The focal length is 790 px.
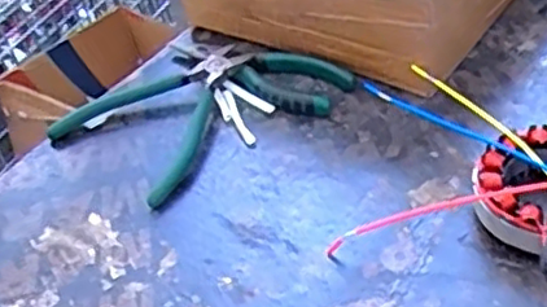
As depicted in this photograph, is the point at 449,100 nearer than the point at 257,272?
No

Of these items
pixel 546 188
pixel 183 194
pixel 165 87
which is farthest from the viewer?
pixel 165 87

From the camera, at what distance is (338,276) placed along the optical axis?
458 mm

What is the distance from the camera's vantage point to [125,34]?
4.087 ft

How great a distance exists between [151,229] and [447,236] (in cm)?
18.4

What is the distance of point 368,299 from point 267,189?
0.111 metres

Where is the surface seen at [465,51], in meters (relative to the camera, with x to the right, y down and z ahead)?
(0.145, -0.077, 0.582)

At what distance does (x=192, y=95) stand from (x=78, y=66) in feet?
2.348

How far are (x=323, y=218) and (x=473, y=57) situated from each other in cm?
19.4

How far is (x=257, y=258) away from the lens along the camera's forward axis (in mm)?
475

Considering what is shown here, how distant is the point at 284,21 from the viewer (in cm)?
59.5

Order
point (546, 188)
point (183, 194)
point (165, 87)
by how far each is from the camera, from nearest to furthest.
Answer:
point (546, 188), point (183, 194), point (165, 87)

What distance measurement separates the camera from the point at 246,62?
23.43 inches

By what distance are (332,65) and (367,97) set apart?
42 millimetres

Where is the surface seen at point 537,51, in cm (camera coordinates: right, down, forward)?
(20.3, -7.8, 58.9)

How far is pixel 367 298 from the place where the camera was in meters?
0.440

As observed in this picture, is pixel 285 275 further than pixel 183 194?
No

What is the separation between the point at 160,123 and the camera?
585 millimetres

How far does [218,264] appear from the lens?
0.473 metres

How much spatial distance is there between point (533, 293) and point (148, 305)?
21.5 cm

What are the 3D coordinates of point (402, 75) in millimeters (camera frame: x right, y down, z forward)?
(93, -56, 562)

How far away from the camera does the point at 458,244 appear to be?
461 mm

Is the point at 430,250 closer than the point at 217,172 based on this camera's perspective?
Yes
